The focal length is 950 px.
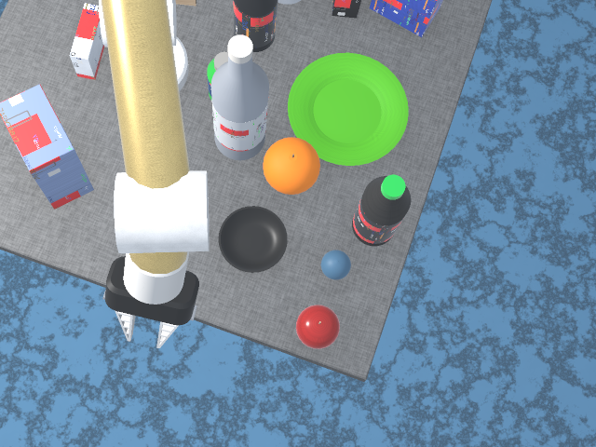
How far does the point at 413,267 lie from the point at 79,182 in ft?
3.667

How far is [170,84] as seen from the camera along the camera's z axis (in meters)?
0.981

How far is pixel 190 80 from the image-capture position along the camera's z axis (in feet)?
4.707

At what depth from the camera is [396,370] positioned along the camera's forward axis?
7.195ft

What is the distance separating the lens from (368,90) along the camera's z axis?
144.4 centimetres

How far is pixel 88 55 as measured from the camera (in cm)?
135.7

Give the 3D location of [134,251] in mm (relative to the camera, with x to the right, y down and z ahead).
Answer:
(-172, 30, 996)

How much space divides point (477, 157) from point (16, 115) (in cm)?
138.8

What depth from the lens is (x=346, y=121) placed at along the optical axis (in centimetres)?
142.8

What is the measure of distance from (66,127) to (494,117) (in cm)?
129.4

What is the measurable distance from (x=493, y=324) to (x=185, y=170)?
140.1cm

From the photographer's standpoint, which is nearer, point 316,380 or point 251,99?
point 251,99

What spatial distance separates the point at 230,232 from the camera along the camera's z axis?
1.367 m

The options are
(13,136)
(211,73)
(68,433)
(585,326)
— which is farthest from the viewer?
(585,326)

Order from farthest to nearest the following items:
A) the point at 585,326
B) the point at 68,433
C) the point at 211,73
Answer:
the point at 585,326 → the point at 68,433 → the point at 211,73

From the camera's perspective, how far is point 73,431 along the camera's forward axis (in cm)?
211.2

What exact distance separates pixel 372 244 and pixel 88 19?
20.72 inches

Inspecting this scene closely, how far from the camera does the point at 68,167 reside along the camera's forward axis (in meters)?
1.255

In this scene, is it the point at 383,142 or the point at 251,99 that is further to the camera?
the point at 383,142

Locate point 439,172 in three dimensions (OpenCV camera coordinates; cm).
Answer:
(34.8, -12.5, 233.1)

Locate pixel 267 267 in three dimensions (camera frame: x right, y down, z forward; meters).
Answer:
(-0.043, 0.063, 1.343)

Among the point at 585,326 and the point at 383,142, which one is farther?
the point at 585,326

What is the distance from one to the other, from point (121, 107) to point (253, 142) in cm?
39.0
